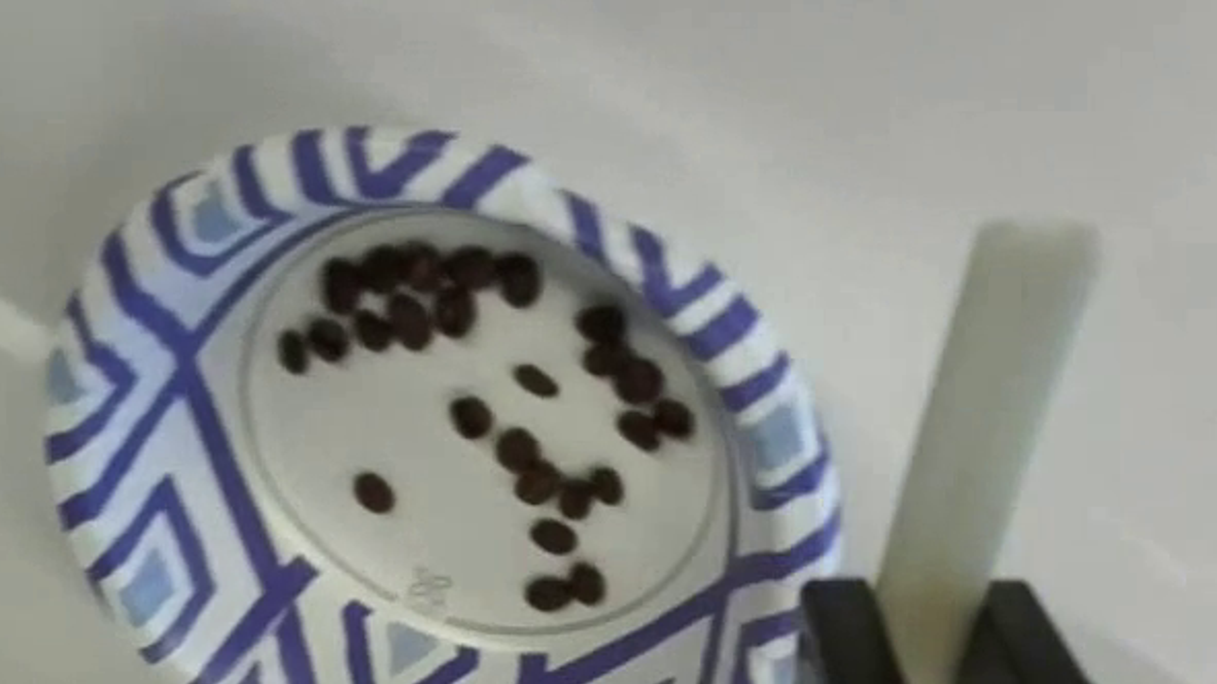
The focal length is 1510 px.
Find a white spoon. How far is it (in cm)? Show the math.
Position in the image: (985, 421)
Edge pixels: (912, 448), (1022, 485)
Apparent size = √((1022 - 912)² + (485 - 448)²) = 116 px
Real size ≈ 1.2 cm
Distance from the camera = focal length · real size / apparent size = 1510 · 1.2 / 116 = 15.6 cm
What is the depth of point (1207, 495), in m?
0.284
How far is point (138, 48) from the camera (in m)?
0.276
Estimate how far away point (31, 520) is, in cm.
34.4
